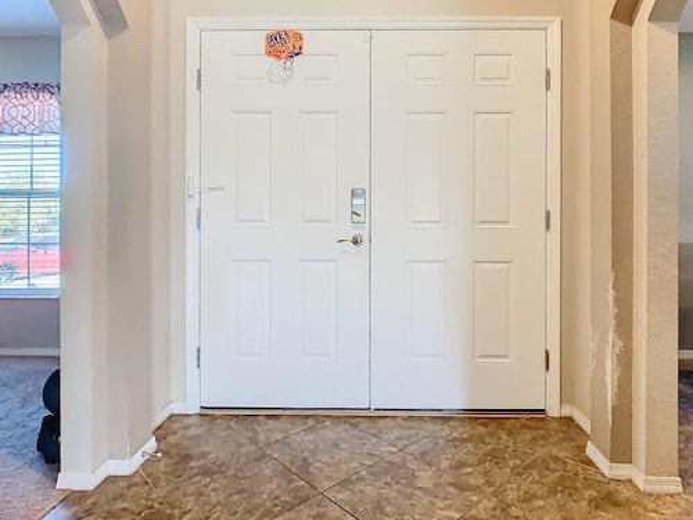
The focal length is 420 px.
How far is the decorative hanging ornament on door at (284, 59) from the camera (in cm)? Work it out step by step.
Endpoints: (284, 29), (284, 83)
True span ≈ 28.7 cm
Apparent span = 83 - 29 = 54 px
Depth = focal length * true span / apparent span = 420 * 28.7 / 54 = 223.2 cm
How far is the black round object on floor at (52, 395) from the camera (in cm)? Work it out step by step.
Endpoints: (55, 368), (55, 416)
True span ≈ 19.8 cm
Apparent span = 416 - 368 = 48 px
Depth = focal length * true span / apparent span = 420 * 19.8 / 48 = 173.2 cm
